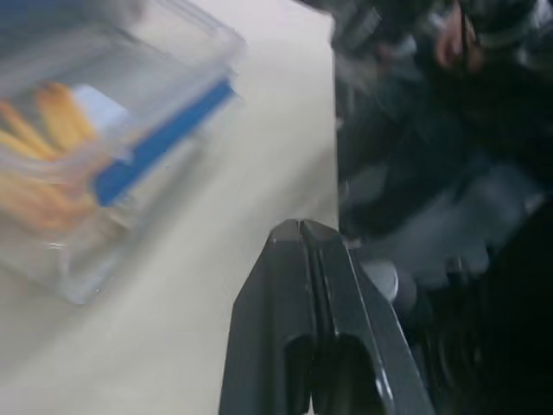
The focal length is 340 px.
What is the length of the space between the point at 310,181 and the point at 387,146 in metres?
0.696

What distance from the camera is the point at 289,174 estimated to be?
12.57 inches

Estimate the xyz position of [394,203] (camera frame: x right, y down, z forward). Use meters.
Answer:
(0.331, -0.015, 0.958)

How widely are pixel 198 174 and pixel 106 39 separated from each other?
0.147 metres

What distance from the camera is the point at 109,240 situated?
21.6 centimetres

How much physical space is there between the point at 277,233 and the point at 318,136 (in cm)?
30.9

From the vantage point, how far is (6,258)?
18.9 cm

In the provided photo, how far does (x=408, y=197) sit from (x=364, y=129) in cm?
22.7

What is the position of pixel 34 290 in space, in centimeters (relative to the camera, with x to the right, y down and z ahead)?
(-13.4, 4.5, 18.7)

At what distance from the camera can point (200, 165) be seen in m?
0.279

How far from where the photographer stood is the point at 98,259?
20.8 cm

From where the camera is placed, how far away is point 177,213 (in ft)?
0.799

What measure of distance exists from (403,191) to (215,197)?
0.792 meters

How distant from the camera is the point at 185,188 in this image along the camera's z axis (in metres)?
0.260

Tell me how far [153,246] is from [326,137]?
231 millimetres

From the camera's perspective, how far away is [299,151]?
0.343 meters

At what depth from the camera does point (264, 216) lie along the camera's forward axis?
27.8 centimetres

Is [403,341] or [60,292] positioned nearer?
[403,341]

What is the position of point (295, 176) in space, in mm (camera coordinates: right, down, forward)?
(18, -30, 320)
